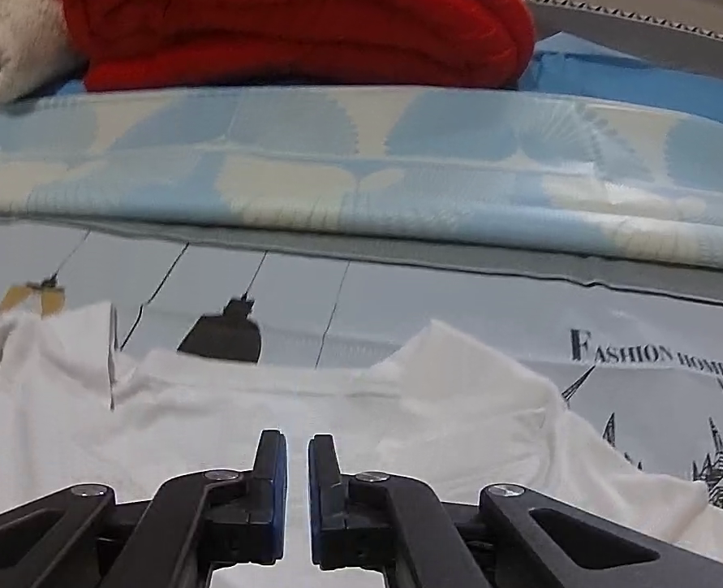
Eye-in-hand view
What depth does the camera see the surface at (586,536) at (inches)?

Estimated at 3.1 inches.

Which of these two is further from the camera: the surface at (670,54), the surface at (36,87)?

The surface at (670,54) is farther.

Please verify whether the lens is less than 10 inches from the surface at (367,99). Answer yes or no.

No.

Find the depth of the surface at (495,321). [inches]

Somewhere near 16.5 inches.

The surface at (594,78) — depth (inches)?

It's 28.5 inches away.

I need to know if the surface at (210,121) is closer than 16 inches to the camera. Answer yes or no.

No.

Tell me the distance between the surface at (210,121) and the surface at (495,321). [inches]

Looks like 15.7 inches.

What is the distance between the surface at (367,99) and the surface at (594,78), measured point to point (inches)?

Best guess: 12.5 inches.

